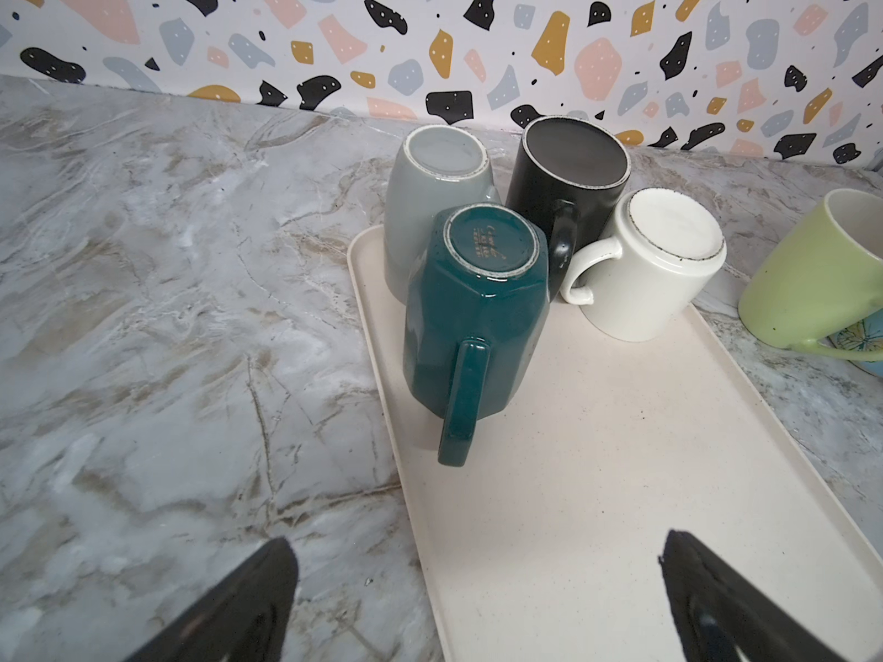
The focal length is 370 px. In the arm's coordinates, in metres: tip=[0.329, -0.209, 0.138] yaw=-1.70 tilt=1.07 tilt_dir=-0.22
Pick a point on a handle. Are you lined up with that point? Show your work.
Handle: pixel (472, 359)
Where the gripper would land if it went straight down: (442, 585)
Gap right in the picture: about 0.002 m
Gap up in the picture: about 0.082 m
Picture right, in the arm's axes = (cos(yaw), sin(yaw)) = (cos(-1.70), sin(-1.70)) = (-0.129, -0.992)
Picture up, in the arm's axes = (-sin(yaw), cos(yaw)) = (0.992, -0.129)
Move = gap right * picture right + gap up * picture up = 0.002 * (-0.129, -0.992) + 0.082 * (0.992, -0.129) = (0.081, -0.013) m
New position = tip + move = (0.329, -0.209) + (0.081, -0.013) = (0.410, -0.222) m
Length of the move = sqrt(0.081^2 + (-0.013)^2) = 0.082 m
Lined up (within 0.02 m)? 0.082 >= 0.02, so no
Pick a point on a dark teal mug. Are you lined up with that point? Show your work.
Dark teal mug: pixel (479, 274)
Where the gripper would land if it went straight down: (442, 585)
Gap right in the picture: about 0.001 m
Gap up in the picture: about 0.103 m
Picture right, in the arm's axes = (cos(yaw), sin(yaw)) = (cos(-1.70), sin(-1.70)) = (-0.129, -0.992)
Picture up, in the arm's axes = (-sin(yaw), cos(yaw)) = (0.992, -0.129)
Move = gap right * picture right + gap up * picture up = 0.001 * (-0.129, -0.992) + 0.103 * (0.992, -0.129) = (0.102, -0.014) m
New position = tip + move = (0.329, -0.209) + (0.102, -0.014) = (0.431, -0.223) m
Length of the move = sqrt(0.102^2 + (-0.014)^2) = 0.103 m
Lined up (within 0.02 m)? 0.103 >= 0.02, so no
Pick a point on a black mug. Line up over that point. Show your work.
Black mug: pixel (571, 164)
Where the gripper would land if it went straight down: (442, 585)
Gap right in the picture: about 0.064 m
Gap up in the picture: about 0.217 m
Picture right, in the arm's axes = (cos(yaw), sin(yaw)) = (cos(-1.70), sin(-1.70)) = (-0.129, -0.992)
Picture up, in the arm's axes = (-sin(yaw), cos(yaw)) = (0.992, -0.129)
Move = gap right * picture right + gap up * picture up = 0.064 * (-0.129, -0.992) + 0.217 * (0.992, -0.129) = (0.207, -0.091) m
New position = tip + move = (0.329, -0.209) + (0.207, -0.091) = (0.536, -0.300) m
Length of the move = sqrt(0.207^2 + (-0.091)^2) = 0.226 m
Lined up before the move (within 0.02 m)? 0.226 >= 0.02, so no
